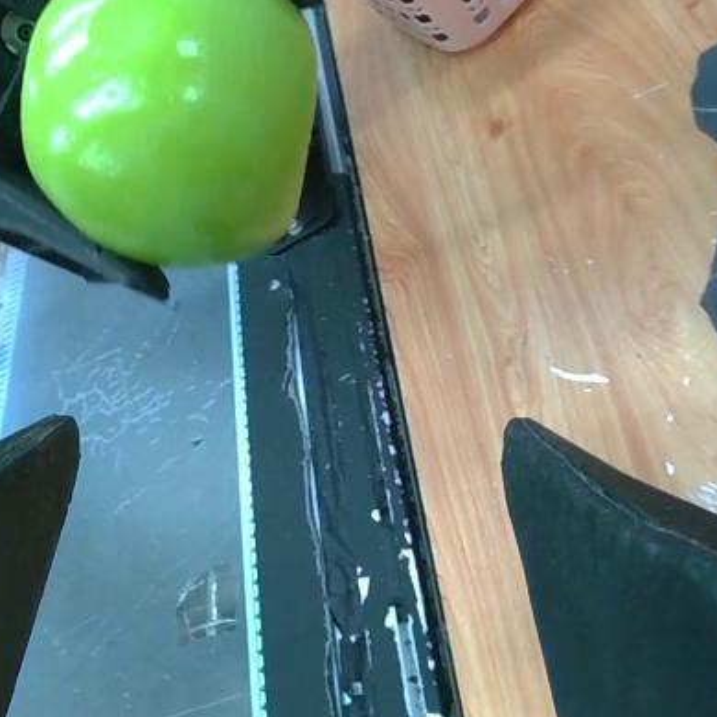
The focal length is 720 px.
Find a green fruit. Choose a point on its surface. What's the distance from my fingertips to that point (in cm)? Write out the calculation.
Where the fingertips would meet: at (287, 439), depth ≈ 14.9 cm
Green fruit: at (170, 87), depth ≈ 15.0 cm
Forward = object depth - fingertip depth = 15.0 - 14.9 = 0.1 cm
Right of the fingertips ≈ -2.5 cm
Down from the fingertips ≈ -7.4 cm
Distance = √(forward² + right² + down²) = √(0.1² + (-2.5)² + (-7.4)²) = 7.8 cm
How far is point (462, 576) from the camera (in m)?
0.396
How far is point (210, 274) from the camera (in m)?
0.651
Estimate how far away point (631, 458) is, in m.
0.367
